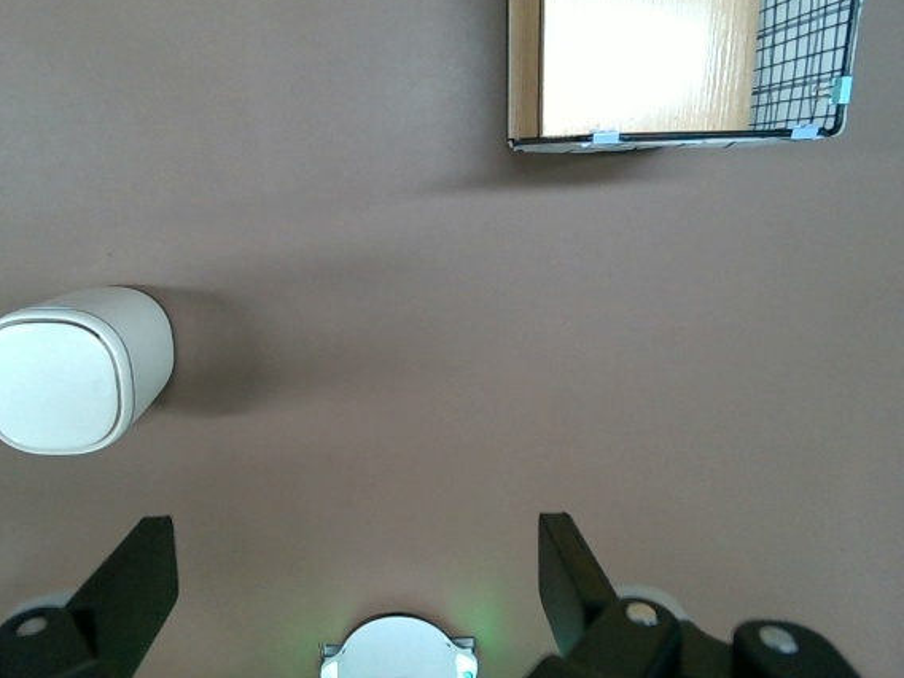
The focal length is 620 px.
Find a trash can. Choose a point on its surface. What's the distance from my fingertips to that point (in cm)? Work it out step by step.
Where the fingertips would meet: pixel (363, 508), depth ≈ 15.5 cm
Trash can: pixel (70, 366), depth ≈ 51.9 cm
Ahead = object depth - fingertip depth = 51.9 - 15.5 = 36.4 cm
Right of the fingertips ≈ -27.2 cm
Down from the fingertips ≈ 0.6 cm
Straight-line distance = sqrt(ahead^2 + right^2 + down^2) = sqrt(36.4^2 + (-27.2)^2 + 0.6^2) = 45.4 cm
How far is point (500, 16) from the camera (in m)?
0.58
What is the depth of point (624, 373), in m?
0.67
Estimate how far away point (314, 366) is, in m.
0.66
